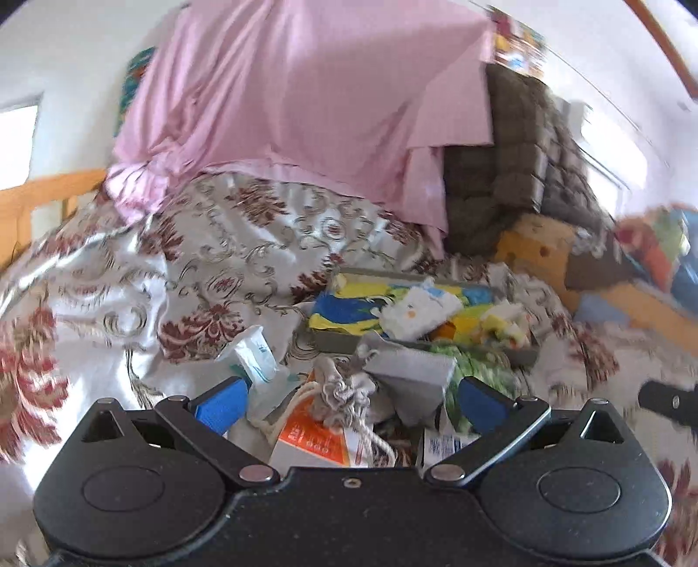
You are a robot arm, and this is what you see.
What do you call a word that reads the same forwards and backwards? A word that reads the same in both directions is called a palindrome.
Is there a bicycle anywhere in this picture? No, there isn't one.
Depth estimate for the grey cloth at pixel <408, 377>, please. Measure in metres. 0.301
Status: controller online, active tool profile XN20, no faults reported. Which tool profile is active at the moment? The active tool profile is XN20.
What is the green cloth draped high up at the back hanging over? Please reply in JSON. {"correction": "The large cloth draped at the back is pink, not green.", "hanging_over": "a patterned fabric with dark red flowers"}
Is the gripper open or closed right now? The gripper is open, with its two fingers spread apart.
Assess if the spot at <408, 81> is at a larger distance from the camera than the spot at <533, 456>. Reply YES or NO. YES.
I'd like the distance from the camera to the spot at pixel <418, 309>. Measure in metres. 0.496
